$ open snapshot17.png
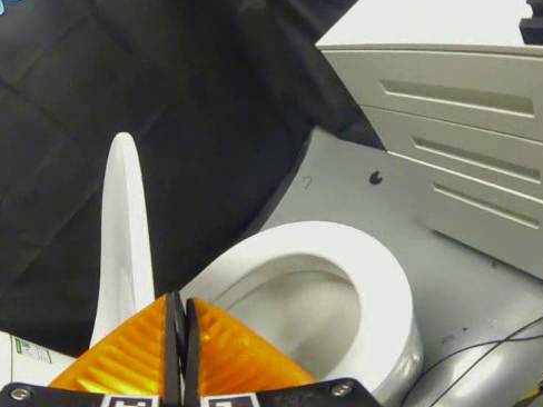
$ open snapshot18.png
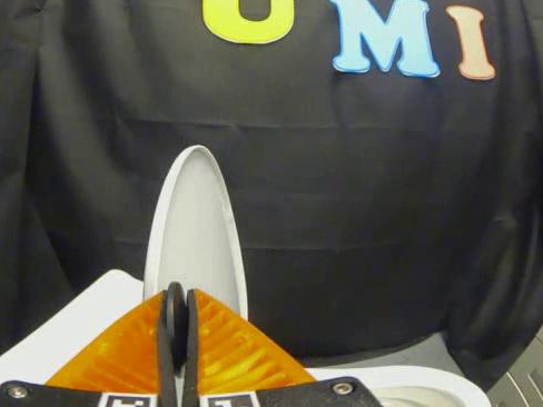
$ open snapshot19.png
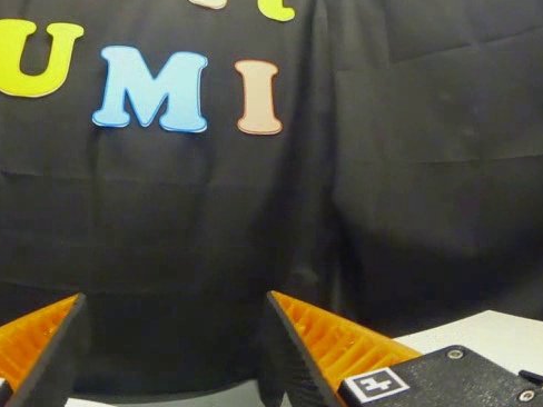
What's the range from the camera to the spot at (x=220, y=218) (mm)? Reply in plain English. Roughly 1152 mm from the viewpoint.
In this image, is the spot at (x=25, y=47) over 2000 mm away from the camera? No
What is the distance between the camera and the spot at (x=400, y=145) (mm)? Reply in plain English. Looks like 1055 mm.
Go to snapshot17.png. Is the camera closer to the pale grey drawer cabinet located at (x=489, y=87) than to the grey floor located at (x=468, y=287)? Yes
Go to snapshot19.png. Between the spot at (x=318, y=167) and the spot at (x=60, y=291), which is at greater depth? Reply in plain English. I'd go with the spot at (x=318, y=167).
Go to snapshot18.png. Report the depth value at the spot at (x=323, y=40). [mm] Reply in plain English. The spot at (x=323, y=40) sits about 992 mm away.
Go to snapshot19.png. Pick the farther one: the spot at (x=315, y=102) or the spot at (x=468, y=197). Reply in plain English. It's the spot at (x=315, y=102).
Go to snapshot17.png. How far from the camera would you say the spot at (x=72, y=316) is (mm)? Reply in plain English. About 963 mm.
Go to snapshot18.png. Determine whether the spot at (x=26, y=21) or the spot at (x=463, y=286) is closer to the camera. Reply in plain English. Pretty sure it's the spot at (x=26, y=21).
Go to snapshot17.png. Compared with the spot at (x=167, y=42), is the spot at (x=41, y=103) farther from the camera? No
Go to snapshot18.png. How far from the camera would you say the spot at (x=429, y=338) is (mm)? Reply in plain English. 1409 mm or so.
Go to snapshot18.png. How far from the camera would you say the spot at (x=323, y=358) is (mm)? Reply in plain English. Roughly 1252 mm.
